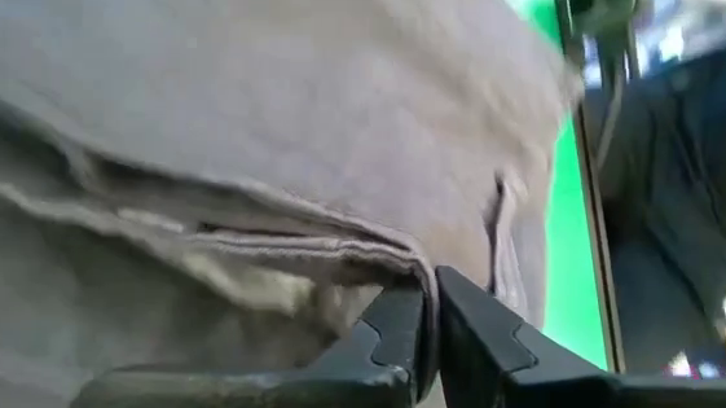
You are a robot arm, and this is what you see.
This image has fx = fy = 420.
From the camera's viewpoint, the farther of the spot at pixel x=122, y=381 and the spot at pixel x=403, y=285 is the spot at pixel x=403, y=285.
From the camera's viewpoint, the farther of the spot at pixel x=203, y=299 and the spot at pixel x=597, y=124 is the spot at pixel x=597, y=124.
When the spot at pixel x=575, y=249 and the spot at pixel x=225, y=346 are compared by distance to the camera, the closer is the spot at pixel x=225, y=346.
